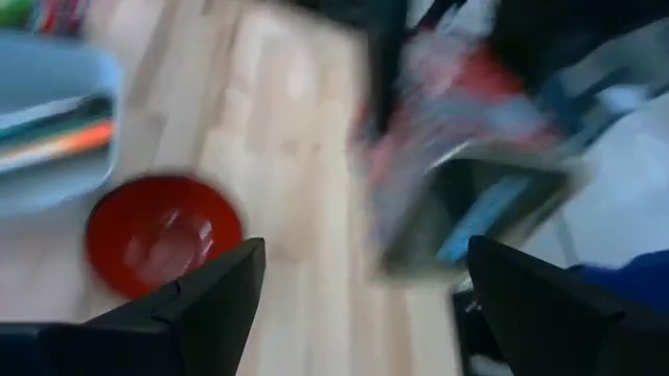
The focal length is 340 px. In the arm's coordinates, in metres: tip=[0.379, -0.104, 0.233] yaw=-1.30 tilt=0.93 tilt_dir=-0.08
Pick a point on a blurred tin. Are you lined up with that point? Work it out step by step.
Blurred tin: at (459, 157)
Spot straight below the gripper: (239, 331)
Gap right in the picture ≈ 0.007 m
Gap up in the picture ≈ 0.015 m
Picture right, in the arm's axes = (cos(yaw), sin(yaw)) = (cos(-1.30), sin(-1.30)) = (0.267, -0.964)
Picture up, in the arm's axes = (-sin(yaw), cos(yaw)) = (0.964, 0.267)
Move = gap right × picture right + gap up × picture up = 0.007 × (0.267, -0.964) + 0.015 × (0.964, 0.267) = (0.016, -0.003) m
Goal = tip + move = (0.379, -0.104) + (0.016, -0.003) = (0.395, -0.107) m
Distance to move = √(0.016² + (-0.003)²) = 0.016 m
Lined up (within 0.02 m)? 0.016 < 0.02, so yes
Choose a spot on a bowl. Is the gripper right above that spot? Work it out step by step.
Bowl: at (162, 235)
Spot straight below the gripper: (239, 331)
Gap right in the picture ≈ -0.078 m
Gap up in the picture ≈ 0.069 m
Picture right, in the arm's axes = (cos(yaw), sin(yaw)) = (cos(-1.30), sin(-1.30)) = (0.267, -0.964)
Picture up, in the arm's axes = (-sin(yaw), cos(yaw)) = (0.964, 0.267)
Move = gap right × picture right + gap up × picture up = -0.078 × (0.267, -0.964) + 0.069 × (0.964, 0.267) = (0.046, 0.094) m
Goal = tip + move = (0.379, -0.104) + (0.046, 0.094) = (0.425, -0.010) m
Distance to move = √(0.046² + 0.094²) = 0.105 m
Lined up (within 0.02 m)? 0.105 ≥ 0.02, so no
